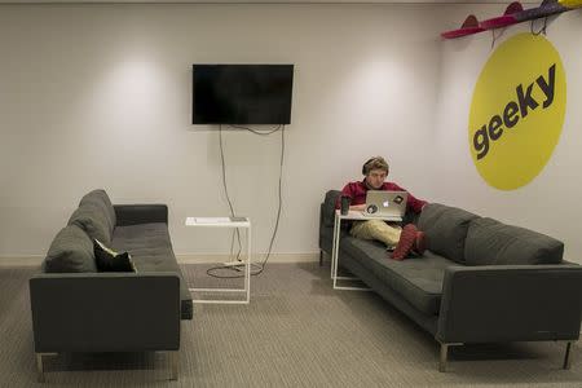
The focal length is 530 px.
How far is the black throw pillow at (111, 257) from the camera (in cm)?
323.8
